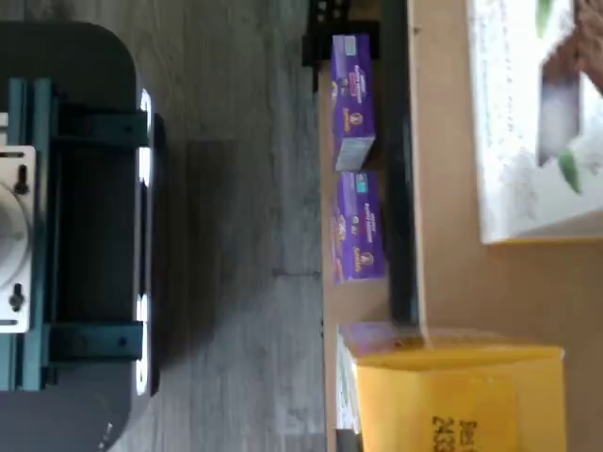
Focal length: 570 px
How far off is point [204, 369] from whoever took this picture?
About 96.0 centimetres
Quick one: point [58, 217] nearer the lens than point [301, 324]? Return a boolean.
True
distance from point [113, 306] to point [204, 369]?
About 34.8 centimetres
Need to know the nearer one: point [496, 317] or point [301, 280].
Point [496, 317]
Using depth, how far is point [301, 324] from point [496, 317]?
About 72.7 centimetres
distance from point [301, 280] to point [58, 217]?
About 45.8 centimetres
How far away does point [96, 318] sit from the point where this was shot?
About 64.5 centimetres
